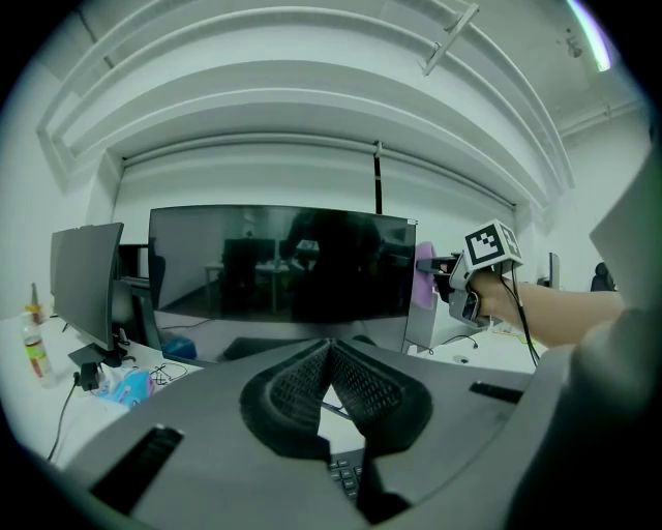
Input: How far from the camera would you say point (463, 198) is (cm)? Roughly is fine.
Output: It's 92 centimetres away.
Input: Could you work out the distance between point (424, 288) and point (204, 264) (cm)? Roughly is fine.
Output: Approximately 45 centimetres.
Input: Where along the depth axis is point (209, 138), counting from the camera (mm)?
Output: About 596 millimetres from the camera.
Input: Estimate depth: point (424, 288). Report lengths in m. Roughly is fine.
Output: Looks like 0.30 metres.
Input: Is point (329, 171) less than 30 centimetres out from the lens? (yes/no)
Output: No
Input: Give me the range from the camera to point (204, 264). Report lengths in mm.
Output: The camera is 260 millimetres from point (204, 264).
